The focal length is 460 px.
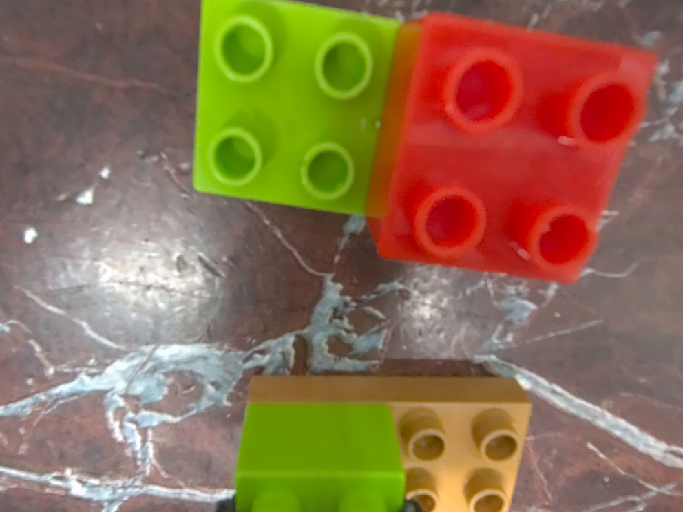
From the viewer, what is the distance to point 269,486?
0.08m

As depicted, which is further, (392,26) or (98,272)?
(98,272)

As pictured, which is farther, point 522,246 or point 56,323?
point 56,323

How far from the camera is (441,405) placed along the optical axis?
0.10m

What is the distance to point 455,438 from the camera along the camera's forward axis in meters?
0.11

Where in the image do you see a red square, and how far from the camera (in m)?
(517, 138), 0.065 m

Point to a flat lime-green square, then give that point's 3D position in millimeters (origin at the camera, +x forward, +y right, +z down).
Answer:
[290,97], at (79, -9, -25)

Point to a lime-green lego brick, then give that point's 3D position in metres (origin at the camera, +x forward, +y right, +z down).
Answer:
[319, 446], at (0.090, -0.005, 0.034)

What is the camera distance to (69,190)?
9.2 centimetres

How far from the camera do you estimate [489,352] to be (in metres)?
0.11

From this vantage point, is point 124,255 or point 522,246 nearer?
point 522,246

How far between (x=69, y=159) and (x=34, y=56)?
18 mm

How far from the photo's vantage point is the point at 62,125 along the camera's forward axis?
0.09m

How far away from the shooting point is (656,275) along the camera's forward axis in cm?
10.8

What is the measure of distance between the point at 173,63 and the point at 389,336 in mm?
70

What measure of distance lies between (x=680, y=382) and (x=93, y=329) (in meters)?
0.14

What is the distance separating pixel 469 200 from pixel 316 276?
0.05 meters

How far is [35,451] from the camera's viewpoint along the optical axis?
114 mm

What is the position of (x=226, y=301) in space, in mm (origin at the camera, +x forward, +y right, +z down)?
(103, -26, 9)

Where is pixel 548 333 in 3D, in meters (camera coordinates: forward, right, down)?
(0.112, 0.048, 0.017)
